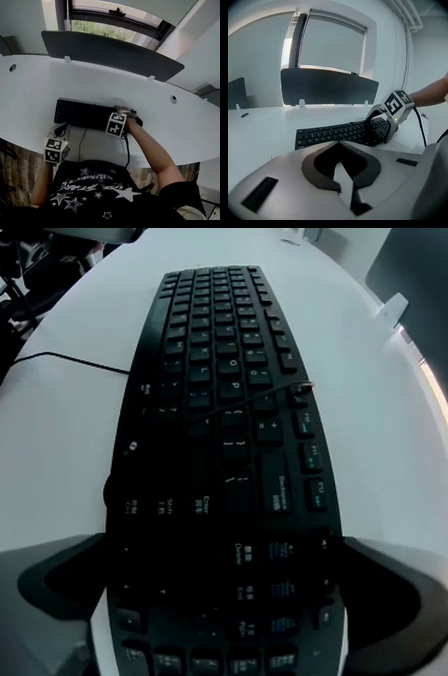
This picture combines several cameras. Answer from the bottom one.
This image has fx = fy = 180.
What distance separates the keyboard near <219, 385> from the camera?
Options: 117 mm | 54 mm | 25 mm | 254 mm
117 mm
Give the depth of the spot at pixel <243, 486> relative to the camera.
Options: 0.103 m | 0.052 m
0.103 m
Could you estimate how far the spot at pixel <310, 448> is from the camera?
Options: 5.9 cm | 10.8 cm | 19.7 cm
10.8 cm
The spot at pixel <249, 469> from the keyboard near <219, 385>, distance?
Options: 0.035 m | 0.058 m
0.058 m
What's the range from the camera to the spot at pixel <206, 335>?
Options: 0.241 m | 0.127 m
0.127 m
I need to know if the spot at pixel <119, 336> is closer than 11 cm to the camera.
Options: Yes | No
No
